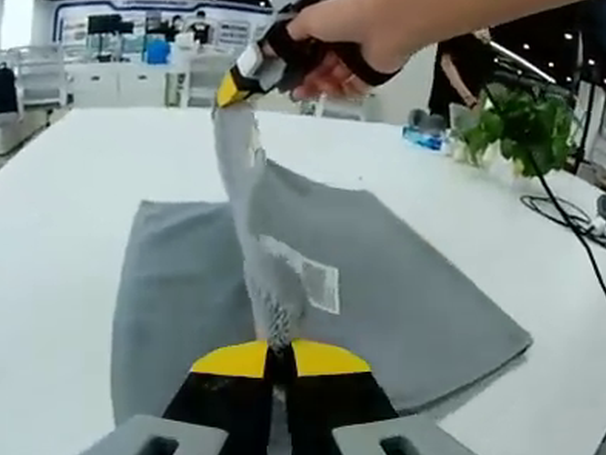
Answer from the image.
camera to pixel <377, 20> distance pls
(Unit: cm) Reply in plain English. Pixel <377, 20> is at a depth of 19.4cm.
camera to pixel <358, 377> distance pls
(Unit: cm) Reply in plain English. Pixel <358, 377> is at a depth of 9.3cm.
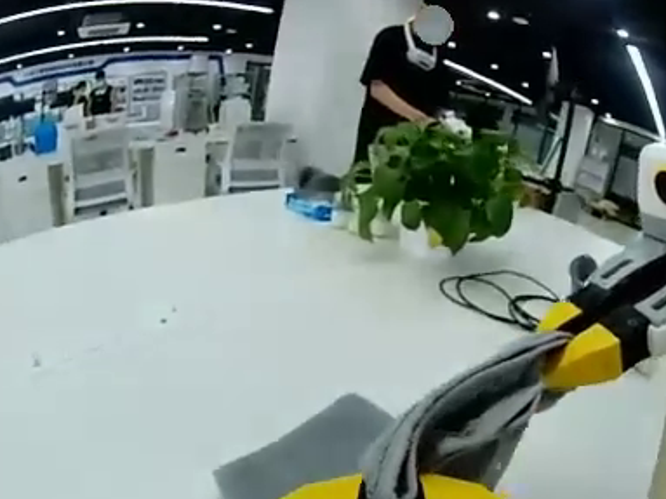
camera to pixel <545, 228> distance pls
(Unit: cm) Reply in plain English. Pixel <545, 228> is at a depth of 130.0cm.
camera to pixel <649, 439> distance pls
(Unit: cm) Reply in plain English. Pixel <649, 439> is at a depth of 30.1cm.
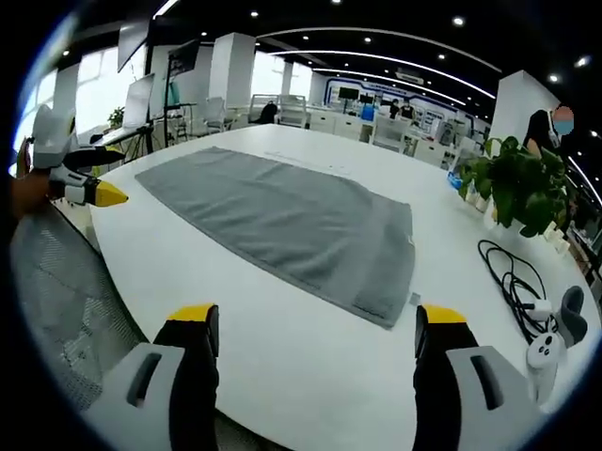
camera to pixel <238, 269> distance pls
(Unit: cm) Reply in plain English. Pixel <238, 269> is at a depth of 23.7cm.
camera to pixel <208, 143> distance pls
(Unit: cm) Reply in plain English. Pixel <208, 143> is at a depth of 72.6cm.
